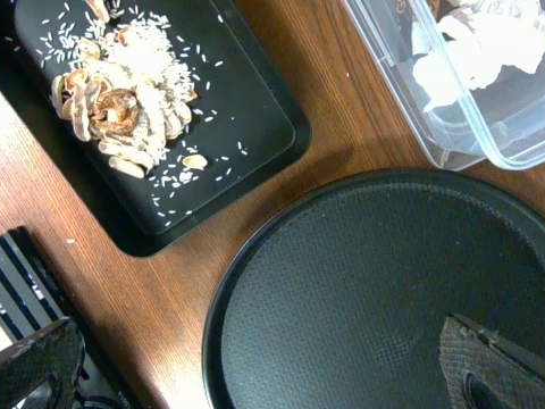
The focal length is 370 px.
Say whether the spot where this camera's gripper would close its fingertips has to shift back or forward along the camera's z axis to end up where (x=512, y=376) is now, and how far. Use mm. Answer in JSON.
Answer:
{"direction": "back", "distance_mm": 26}

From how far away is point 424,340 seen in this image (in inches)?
14.18

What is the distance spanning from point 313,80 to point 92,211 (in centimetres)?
21.8

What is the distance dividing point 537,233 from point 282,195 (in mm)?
232

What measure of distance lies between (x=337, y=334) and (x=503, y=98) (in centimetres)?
26.0

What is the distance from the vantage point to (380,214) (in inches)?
13.35

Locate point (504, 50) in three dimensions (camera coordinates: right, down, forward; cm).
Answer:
(18.2, -12.1, 29.1)

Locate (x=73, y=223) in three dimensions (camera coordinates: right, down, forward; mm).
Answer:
(-186, 18, 339)

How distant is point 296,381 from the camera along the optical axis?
0.365m

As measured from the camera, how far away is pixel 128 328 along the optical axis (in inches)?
14.06

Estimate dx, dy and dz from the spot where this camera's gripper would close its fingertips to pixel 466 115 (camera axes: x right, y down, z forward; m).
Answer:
(0.123, -0.089, 0.136)

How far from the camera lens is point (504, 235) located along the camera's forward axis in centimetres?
34.2

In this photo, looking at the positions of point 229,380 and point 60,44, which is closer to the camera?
point 60,44

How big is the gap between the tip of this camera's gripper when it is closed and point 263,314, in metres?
0.269

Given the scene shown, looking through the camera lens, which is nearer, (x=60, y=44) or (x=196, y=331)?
(x=60, y=44)

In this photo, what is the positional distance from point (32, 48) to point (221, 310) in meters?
0.286

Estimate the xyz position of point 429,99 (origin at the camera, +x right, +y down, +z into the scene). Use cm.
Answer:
(13.3, -8.9, 31.5)

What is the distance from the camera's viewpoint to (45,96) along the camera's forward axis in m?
0.318

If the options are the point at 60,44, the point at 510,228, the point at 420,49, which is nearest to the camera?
the point at 420,49

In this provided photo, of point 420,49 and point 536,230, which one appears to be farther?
point 536,230

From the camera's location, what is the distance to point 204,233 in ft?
1.125

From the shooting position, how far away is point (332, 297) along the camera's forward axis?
352 millimetres

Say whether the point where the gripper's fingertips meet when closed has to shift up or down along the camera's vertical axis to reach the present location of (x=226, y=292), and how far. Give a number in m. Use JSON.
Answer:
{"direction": "down", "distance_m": 0.048}

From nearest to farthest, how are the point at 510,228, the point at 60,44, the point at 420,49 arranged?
the point at 420,49
the point at 60,44
the point at 510,228

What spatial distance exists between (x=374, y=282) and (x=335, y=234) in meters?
0.060

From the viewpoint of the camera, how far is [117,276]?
1.143ft

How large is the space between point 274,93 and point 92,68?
15.7cm
